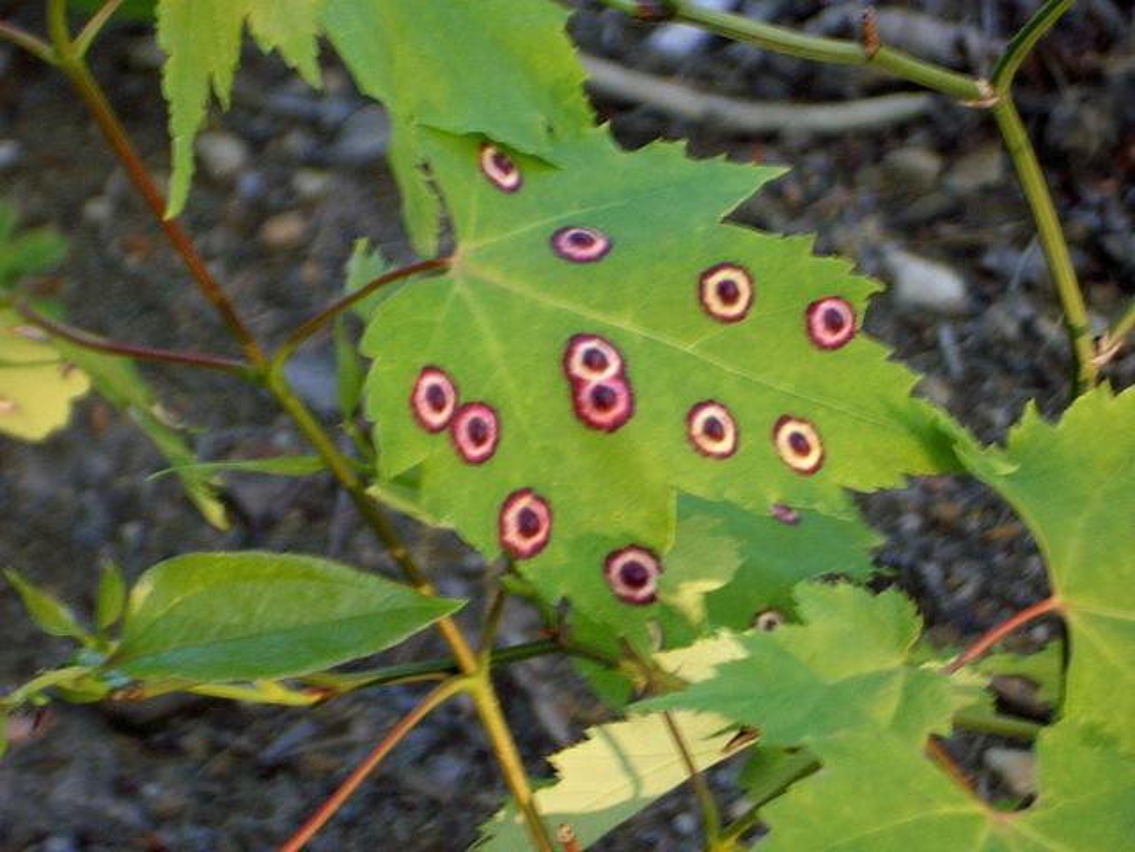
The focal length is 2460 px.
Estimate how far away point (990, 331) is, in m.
0.530
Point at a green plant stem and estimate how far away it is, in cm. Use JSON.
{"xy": [297, 412], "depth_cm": 32.8}
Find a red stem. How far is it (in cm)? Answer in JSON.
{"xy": [158, 210], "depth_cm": 31.6}
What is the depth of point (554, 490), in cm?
31.1
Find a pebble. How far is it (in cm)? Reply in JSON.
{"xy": [924, 283], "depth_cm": 53.7}
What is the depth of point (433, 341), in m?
0.314
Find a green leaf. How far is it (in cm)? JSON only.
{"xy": [657, 350], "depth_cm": 31.3}
